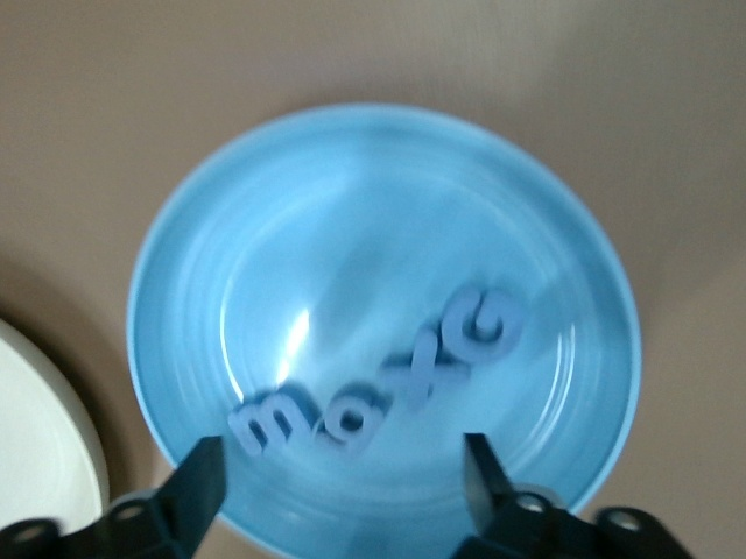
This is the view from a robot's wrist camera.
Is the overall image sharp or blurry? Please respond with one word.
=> Blurry
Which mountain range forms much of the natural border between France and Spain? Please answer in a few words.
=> The Pyrenees
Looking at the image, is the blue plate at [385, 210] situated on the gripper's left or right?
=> Right.
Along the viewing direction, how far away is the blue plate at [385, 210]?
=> Approx. 177 millimetres.
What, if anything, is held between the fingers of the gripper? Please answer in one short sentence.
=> The gripper does not appear to be holding anything.
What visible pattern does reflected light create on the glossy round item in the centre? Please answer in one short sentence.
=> The reflected light forms bright streaks and curved highlights on its surface.
